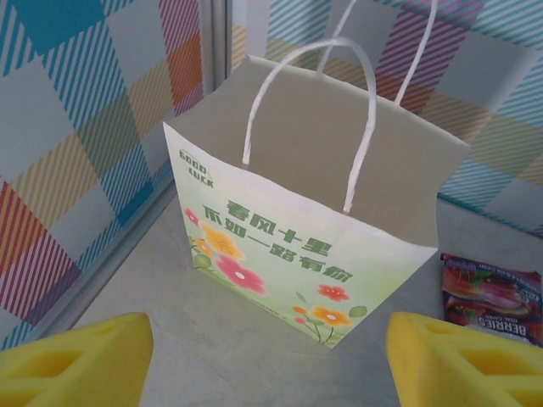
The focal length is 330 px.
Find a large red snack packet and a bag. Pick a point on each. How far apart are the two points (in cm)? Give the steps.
Large red snack packet: at (487, 297), depth ~ 44.5 cm
Bag: at (270, 233), depth ~ 26.2 cm
Difference across the image ~ 31.2 cm
Depth difference = 44.5 - 26.2 = 18.3 cm
Total distance = sqrt(difference across the image**2 + depth difference**2) = sqrt(31.2**2 + 18.3**2) = 36.2 cm
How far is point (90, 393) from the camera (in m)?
0.06
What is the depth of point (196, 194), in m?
0.28
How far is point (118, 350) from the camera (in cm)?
7.4
